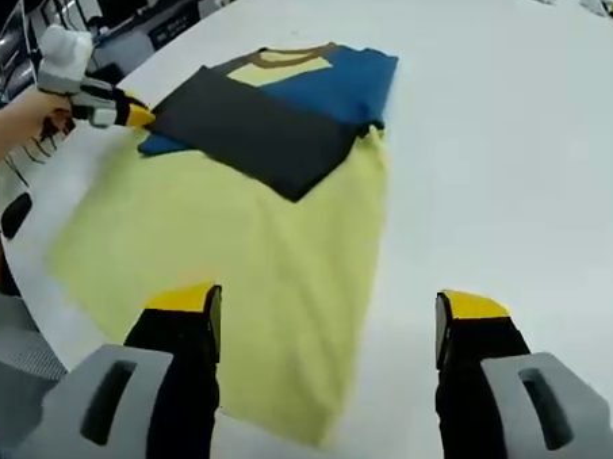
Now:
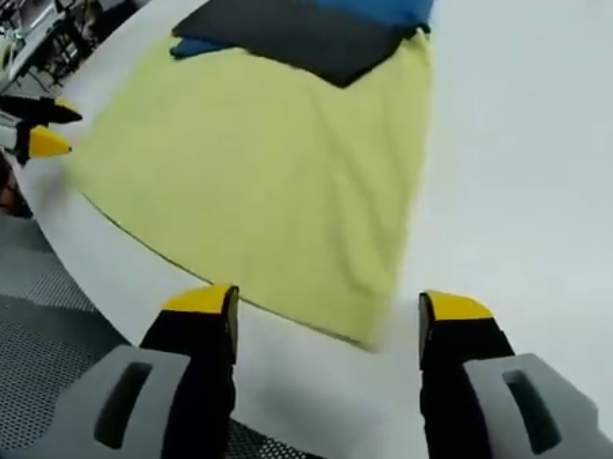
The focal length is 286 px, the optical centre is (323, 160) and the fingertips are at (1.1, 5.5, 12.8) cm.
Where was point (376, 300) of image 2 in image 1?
[328, 410]
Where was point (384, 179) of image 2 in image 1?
[335, 302]
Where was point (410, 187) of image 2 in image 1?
[361, 306]
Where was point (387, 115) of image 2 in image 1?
[338, 232]
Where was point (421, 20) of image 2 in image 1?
[375, 116]
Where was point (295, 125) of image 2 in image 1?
[248, 244]
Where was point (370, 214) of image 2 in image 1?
[320, 335]
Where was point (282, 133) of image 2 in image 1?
[235, 252]
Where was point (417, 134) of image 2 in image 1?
[366, 252]
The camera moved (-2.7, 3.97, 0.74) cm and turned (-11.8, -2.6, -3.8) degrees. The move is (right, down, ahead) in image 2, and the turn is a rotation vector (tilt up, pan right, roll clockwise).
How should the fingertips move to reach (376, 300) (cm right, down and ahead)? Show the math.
Same point in image 1: (328, 410)
Lens distortion: too large to triangulate
Depth by eye: about 12.4 cm
Right of the camera: about 2.6 cm
Down from the camera: about 6.7 cm
Offset = (right, down, depth) - fingertips = (2.6, 6.7, 12.4) - (1.1, 5.5, 12.8) = (1.5, 1.2, -0.4) cm
Between the fingers? maybe
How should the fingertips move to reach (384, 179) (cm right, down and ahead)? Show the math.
Same point in image 1: (335, 302)
Lens distortion: too large to triangulate
Depth by eye: about 16.1 cm
Right of the camera = (x - centre x) * depth / focal length = (384 - 323) * 16.1 / 286 = 3.4 cm
Down from the camera = (y - centre y) * depth / focal length = (179 - 160) * 16.1 / 286 = 1.1 cm
Offset = (right, down, depth) - fingertips = (3.4, 1.1, 16.1) - (1.1, 5.5, 12.8) = (2.3, -4.4, 3.3) cm
Between the fingers? no
